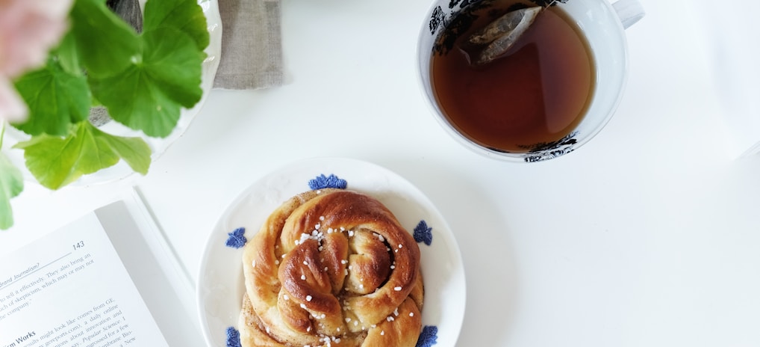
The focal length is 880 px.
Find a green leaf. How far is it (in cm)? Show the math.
Position in the image: (81, 155)
Edges: (26, 160), (149, 149)
Size in the image = sqrt((149 - 26)**2 + (160 - 149)**2) = 123 px
Physical size ~ 6.8 cm
Distance from the camera = focal length * physical size / size in the image = 880 * 6.8 / 123 = 48.7 cm
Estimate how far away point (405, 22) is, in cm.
67.5
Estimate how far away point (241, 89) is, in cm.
65.9
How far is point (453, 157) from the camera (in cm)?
66.7
